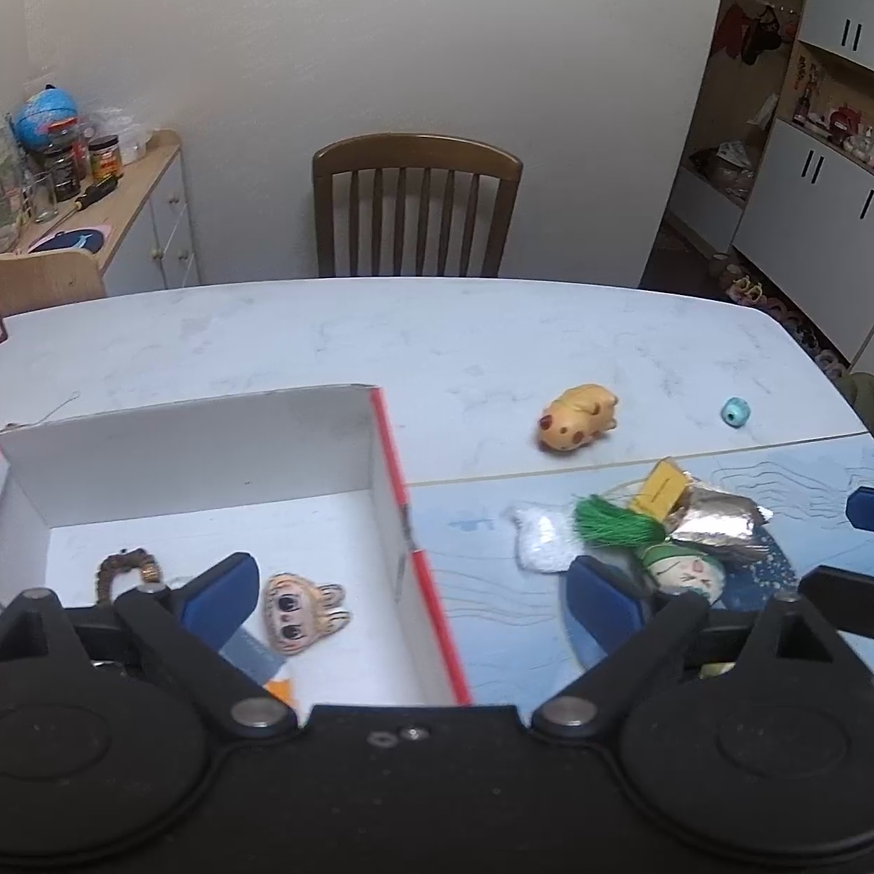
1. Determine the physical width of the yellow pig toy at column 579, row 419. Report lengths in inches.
around 2.0 in
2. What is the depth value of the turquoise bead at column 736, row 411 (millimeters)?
around 485 mm
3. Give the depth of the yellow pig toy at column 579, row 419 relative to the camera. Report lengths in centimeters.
around 42.4 cm
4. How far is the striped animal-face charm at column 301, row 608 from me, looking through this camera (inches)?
around 11.9 in
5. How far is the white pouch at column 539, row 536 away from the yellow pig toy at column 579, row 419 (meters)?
around 0.112 m
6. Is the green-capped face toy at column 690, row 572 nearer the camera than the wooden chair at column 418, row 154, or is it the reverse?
the green-capped face toy
